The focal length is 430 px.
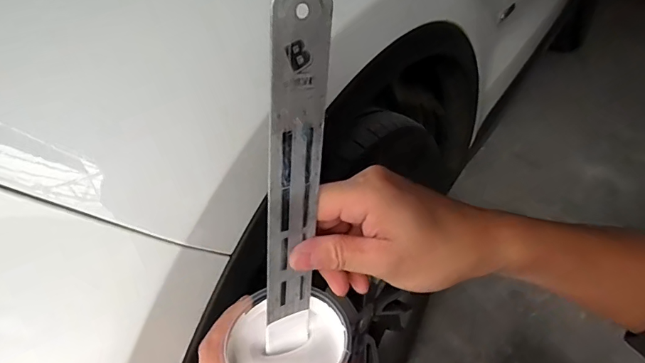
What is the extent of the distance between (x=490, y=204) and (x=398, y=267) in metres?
1.68

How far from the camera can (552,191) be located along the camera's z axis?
1.65m

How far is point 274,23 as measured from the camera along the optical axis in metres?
0.19

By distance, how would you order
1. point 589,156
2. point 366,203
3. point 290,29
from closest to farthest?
point 290,29
point 366,203
point 589,156

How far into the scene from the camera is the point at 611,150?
4.785 ft

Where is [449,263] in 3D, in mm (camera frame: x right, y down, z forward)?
(71, 46, 248)

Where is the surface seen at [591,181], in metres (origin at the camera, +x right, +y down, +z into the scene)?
(0.917, -0.001, 1.533)

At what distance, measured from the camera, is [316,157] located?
0.24 m

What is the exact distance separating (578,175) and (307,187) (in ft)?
5.21

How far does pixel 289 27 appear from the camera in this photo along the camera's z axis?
0.642ft

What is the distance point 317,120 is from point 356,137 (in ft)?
1.17

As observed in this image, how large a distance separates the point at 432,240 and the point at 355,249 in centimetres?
4.4

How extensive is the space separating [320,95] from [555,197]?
65.69 inches

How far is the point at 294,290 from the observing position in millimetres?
286

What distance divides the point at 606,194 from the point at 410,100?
3.242 feet

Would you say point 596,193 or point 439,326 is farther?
point 596,193

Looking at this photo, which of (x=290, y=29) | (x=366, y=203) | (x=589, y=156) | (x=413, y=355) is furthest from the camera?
(x=589, y=156)

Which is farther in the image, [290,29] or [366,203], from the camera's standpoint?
[366,203]

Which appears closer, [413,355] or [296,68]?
[296,68]

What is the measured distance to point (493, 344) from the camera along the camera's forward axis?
1125mm

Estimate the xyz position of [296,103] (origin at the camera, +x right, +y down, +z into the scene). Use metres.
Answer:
(-0.014, -0.040, 0.216)

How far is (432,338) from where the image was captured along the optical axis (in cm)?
106.3

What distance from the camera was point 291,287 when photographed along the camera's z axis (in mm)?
285
